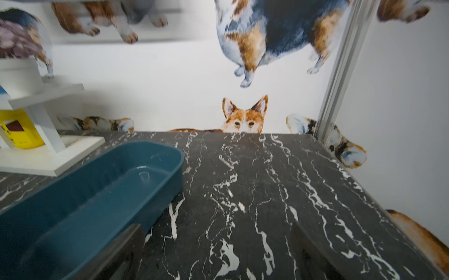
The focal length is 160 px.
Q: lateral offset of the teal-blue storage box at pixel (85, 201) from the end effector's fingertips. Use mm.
left: 242 millimetres

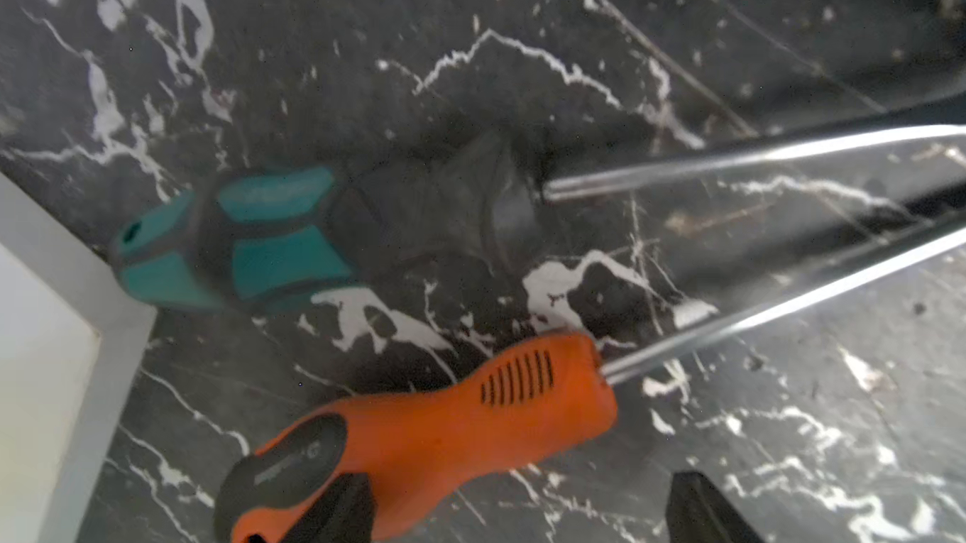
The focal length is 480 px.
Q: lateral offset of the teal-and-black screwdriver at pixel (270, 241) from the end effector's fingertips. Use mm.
left: 47 millimetres

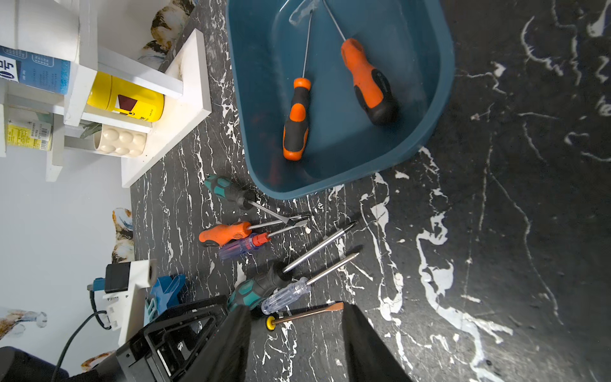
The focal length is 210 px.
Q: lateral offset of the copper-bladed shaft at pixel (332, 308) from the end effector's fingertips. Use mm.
right: 35 millimetres

